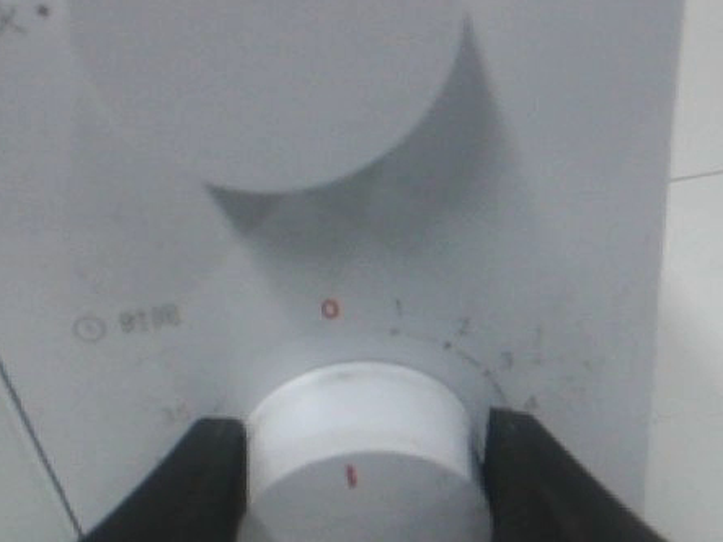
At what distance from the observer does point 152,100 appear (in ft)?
0.258

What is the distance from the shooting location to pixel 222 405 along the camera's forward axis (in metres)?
0.120

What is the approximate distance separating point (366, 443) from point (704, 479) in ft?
0.604

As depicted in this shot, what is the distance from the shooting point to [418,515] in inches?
4.34

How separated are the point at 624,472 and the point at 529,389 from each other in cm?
2.7

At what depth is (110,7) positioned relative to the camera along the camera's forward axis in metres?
0.074

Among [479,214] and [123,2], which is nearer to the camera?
[123,2]

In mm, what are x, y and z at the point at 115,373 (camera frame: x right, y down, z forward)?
(-35, 14, 115)

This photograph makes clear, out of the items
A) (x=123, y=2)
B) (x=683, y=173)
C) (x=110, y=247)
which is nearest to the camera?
(x=123, y=2)

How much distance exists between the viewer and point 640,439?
13.2 cm

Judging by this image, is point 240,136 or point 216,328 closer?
point 240,136

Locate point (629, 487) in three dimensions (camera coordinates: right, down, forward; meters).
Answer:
(0.045, 0.036, 0.139)

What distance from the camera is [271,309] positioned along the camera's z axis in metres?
0.112

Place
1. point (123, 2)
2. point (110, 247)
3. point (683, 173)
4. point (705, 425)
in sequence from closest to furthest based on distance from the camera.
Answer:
point (123, 2) → point (110, 247) → point (705, 425) → point (683, 173)

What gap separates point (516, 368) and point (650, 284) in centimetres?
2.2

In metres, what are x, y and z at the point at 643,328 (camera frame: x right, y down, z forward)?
(0.041, 0.008, 0.120)

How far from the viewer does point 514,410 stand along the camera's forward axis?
12.6cm

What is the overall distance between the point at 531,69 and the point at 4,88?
2.40 inches

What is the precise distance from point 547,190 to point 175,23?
0.175ft

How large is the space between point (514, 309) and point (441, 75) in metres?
0.046

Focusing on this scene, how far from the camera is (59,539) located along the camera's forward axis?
132 mm

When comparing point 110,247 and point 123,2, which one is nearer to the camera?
point 123,2

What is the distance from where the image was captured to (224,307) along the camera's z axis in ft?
0.365
